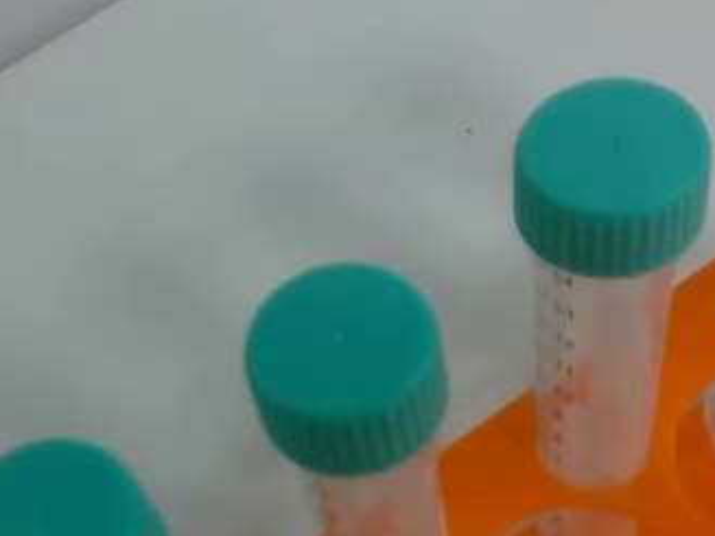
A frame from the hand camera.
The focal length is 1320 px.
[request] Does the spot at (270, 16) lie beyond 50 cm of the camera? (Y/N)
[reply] N
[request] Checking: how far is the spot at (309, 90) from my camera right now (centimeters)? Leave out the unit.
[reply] 31.9
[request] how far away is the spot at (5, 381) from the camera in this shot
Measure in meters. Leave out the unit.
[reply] 0.275
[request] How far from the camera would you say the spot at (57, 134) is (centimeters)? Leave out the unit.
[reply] 31.6
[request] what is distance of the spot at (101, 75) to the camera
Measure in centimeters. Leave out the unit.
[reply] 32.5
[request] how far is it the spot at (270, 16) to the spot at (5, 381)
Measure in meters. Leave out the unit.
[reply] 0.116
